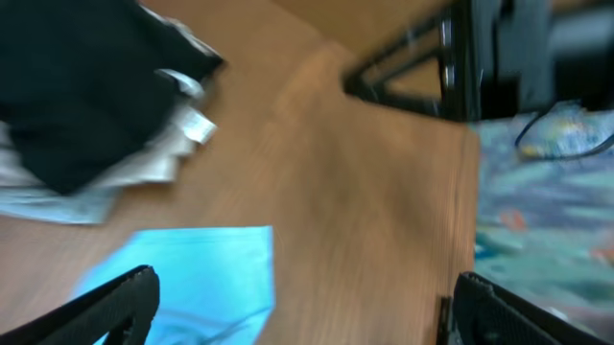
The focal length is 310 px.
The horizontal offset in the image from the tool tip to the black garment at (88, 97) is 8.0 inches to the left.
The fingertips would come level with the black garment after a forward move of 8.5 inches.
